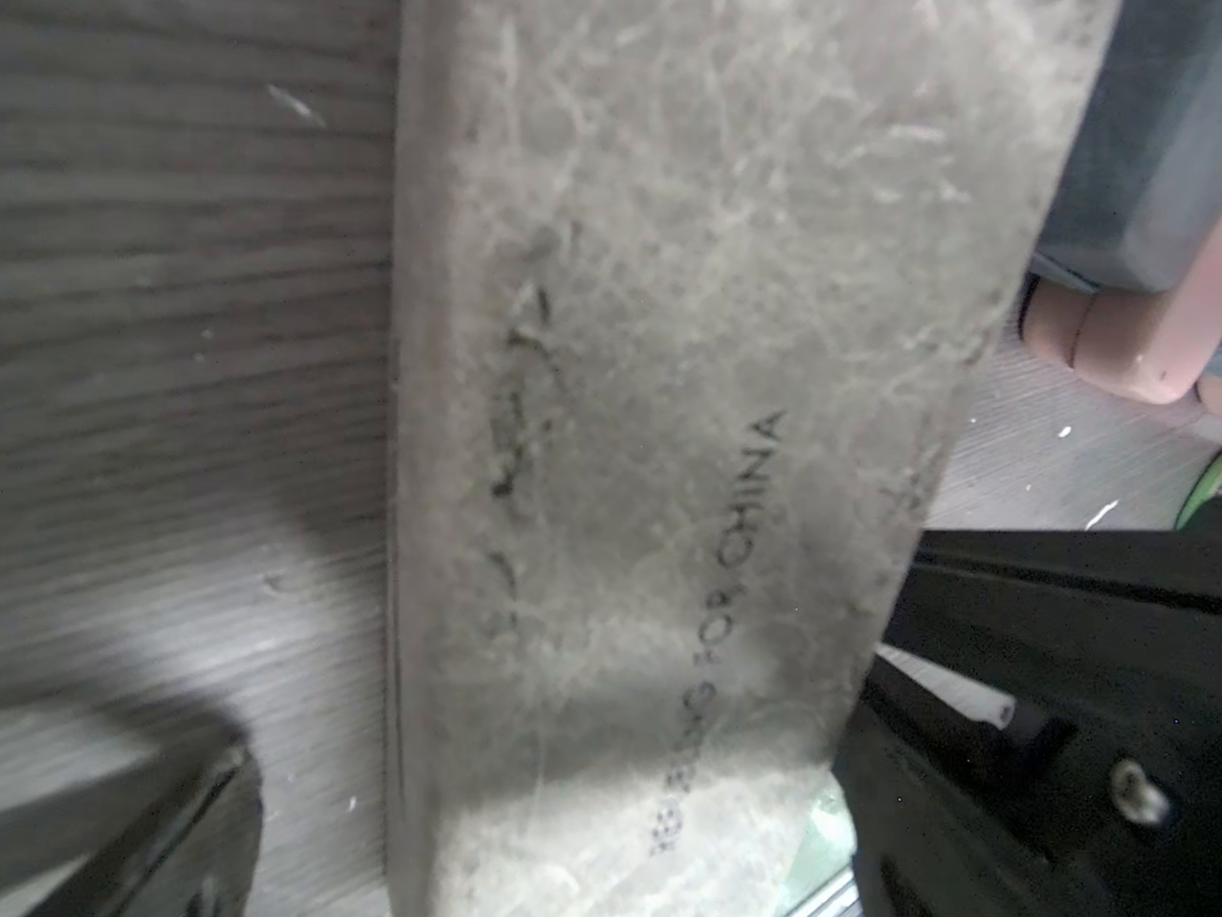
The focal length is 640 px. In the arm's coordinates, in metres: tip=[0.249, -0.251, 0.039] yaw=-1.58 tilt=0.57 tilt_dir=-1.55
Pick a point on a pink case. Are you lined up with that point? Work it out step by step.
Pink case: pixel (1136, 343)
Where the gripper would land: (544, 783)
Gap right in the image ≈ 0.172 m
Gap up in the image ≈ 0.033 m
Image right, in the arm's axes = (cos(yaw), sin(yaw)) = (cos(-1.58), sin(-1.58)) = (-0.009, -1.000)
Image up, in the arm's axes = (-sin(yaw), cos(yaw)) = (1.000, -0.009)
Move = gap right × image right + gap up × image up = 0.172 × (-0.009, -1.000) + 0.033 × (1.000, -0.009) = (0.031, -0.172) m
Goal = tip + move = (0.249, -0.251) + (0.031, -0.172) = (0.280, -0.423) m
Length of the move = √(0.031² + (-0.172)²) = 0.175 m
Lined up (within 0.02 m)? 0.175 ≥ 0.02, so no
